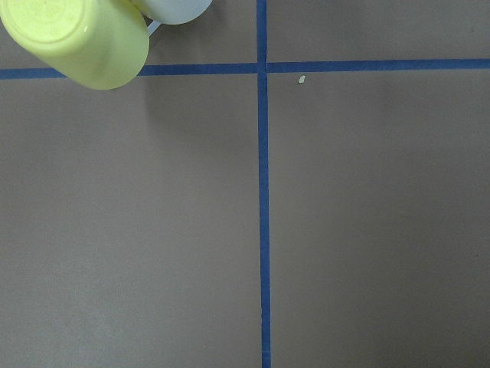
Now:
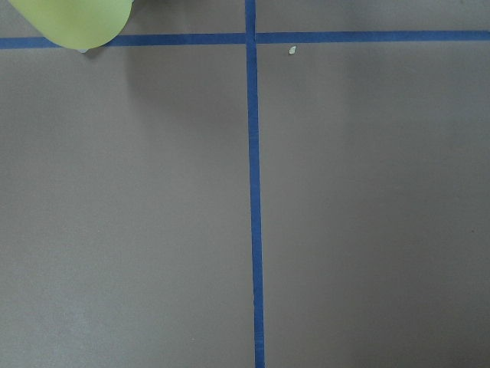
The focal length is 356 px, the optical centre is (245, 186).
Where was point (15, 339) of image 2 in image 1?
[45, 339]
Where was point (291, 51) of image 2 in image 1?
[300, 80]
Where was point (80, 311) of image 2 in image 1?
[102, 317]
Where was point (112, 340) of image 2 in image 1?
[131, 343]
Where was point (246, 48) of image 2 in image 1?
[258, 77]
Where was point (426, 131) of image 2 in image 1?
[432, 157]
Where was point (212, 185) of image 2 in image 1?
[224, 206]
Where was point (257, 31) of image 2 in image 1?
[268, 61]
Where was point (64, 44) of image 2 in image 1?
[88, 87]
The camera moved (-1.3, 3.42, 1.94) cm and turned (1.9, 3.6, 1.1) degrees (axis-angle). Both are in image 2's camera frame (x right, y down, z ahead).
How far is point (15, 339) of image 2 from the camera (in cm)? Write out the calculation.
In image 1: (45, 339)
Lens distortion: small
With the camera's turn undone = (45, 339) rotated by (-1.9, -3.6, -1.1) degrees = (14, 364)
Shift in y = 364 - 339 = 25 px
Pixels from centre = 364 - 186 = 178 px
Depth = (focal length * move down - pixels from centre * move ahead) / shift = (356 * 3.42 - 178 * 1.94) / 25 = (1217.52 - 345.32) / 25 = 872.2 / 25 = 34.9 cm
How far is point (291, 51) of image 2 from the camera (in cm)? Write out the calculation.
In image 1: (300, 80)
Lens distortion: small
With the camera's turn undone = (300, 80) rotated by (-1.9, -3.6, -1.1) degrees = (275, 93)
Shift in y = 93 - 51 = 42 px
Pixels from centre = 93 - 186 = -93 px
Depth = (focal length * move down - pixels from centre * move ahead) / shift = (356 * 3.42 - (-93) * 1.94) / 42 = (1217.52 - (-180.42)) / 42 = 1397.94 / 42 = 33.3 cm
